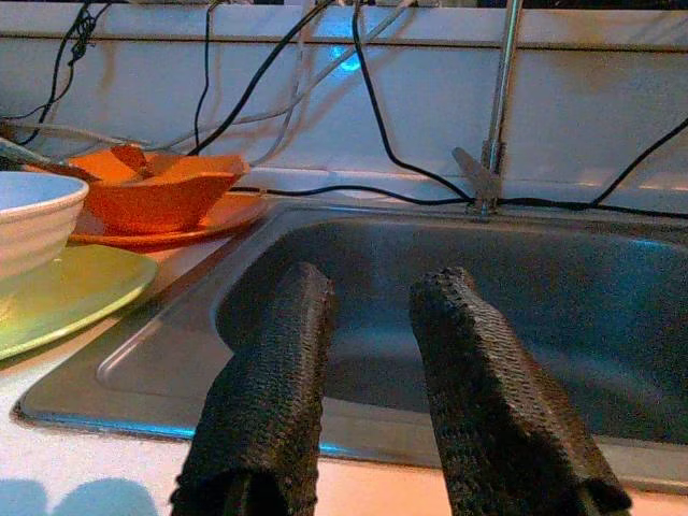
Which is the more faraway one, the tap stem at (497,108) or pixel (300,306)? The tap stem at (497,108).
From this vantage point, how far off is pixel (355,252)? 45.2 centimeters.
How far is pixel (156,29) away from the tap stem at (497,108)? 41.2 centimeters.
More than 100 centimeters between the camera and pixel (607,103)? Nope.
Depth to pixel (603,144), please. 48.6 centimeters.
